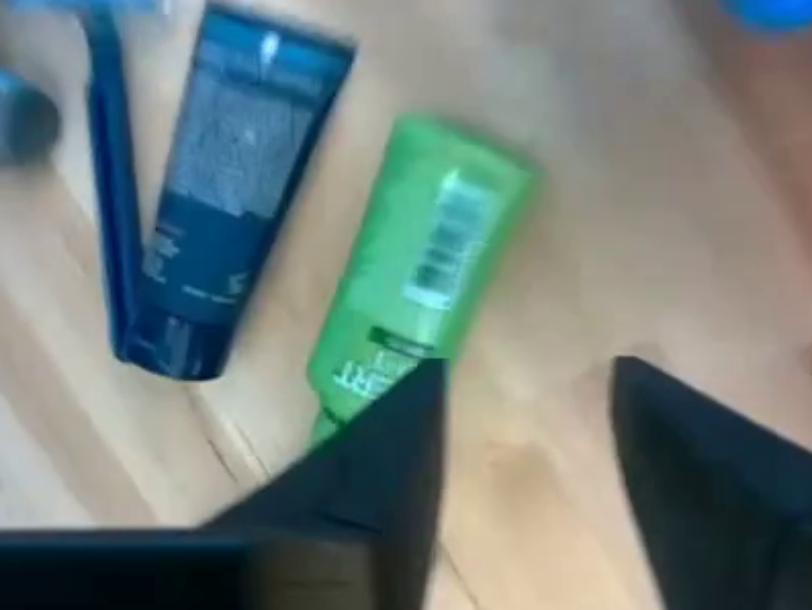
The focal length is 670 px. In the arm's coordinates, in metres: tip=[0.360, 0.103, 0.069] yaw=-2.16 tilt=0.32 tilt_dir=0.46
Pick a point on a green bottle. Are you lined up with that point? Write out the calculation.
Green bottle: at (418, 269)
Spot straight below the gripper: (597, 298)
Error right in the picture ≈ -0.040 m
Error up in the picture ≈ 0.012 m
Picture right, in the arm's axes = (cos(yaw), sin(yaw)) = (cos(-2.16), sin(-2.16)) = (-0.556, -0.831)
Picture up, in the arm's axes = (-sin(yaw), cos(yaw)) = (0.831, -0.556)
Move = error right × picture right + error up × picture up = -0.040 × (-0.556, -0.831) + 0.012 × (0.831, -0.556) = (0.032, 0.027) m
Goal = tip + move = (0.360, 0.103) + (0.032, 0.027) = (0.392, 0.130) m
Length of the move = √(0.032² + 0.027²) = 0.042 m
Lined up (within 0.02 m)? 0.042 ≥ 0.02, so no
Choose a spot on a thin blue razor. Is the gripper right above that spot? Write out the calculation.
Thin blue razor: at (105, 142)
Spot straight below the gripper: (597, 298)
Error right in the picture ≈ -0.145 m
Error up in the picture ≈ 0.041 m
Picture right, in the arm's axes = (cos(yaw), sin(yaw)) = (cos(-2.16), sin(-2.16)) = (-0.556, -0.831)
Picture up, in the arm's axes = (-sin(yaw), cos(yaw)) = (0.831, -0.556)
Move = error right × picture right + error up × picture up = -0.145 × (-0.556, -0.831) + 0.041 × (0.831, -0.556) = (0.115, 0.098) m
Goal = tip + move = (0.360, 0.103) + (0.115, 0.098) = (0.475, 0.201) m
Length of the move = √(0.115² + 0.098²) = 0.151 m
Lined up (within 0.02 m)? 0.151 ≥ 0.02, so no
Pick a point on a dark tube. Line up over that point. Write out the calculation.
Dark tube: at (223, 183)
Spot straight below the gripper: (597, 298)
Error right in the picture ≈ -0.100 m
Error up in the picture ≈ 0.031 m
Picture right, in the arm's axes = (cos(yaw), sin(yaw)) = (cos(-2.16), sin(-2.16)) = (-0.556, -0.831)
Picture up, in the arm's axes = (-sin(yaw), cos(yaw)) = (0.831, -0.556)
Move = error right × picture right + error up × picture up = -0.100 × (-0.556, -0.831) + 0.031 × (0.831, -0.556) = (0.081, 0.066) m
Goal = tip + move = (0.360, 0.103) + (0.081, 0.066) = (0.441, 0.169) m
Length of the move = √(0.081² + 0.066²) = 0.104 m
Lined up before the move (within 0.02 m)? 0.104 ≥ 0.02, so no
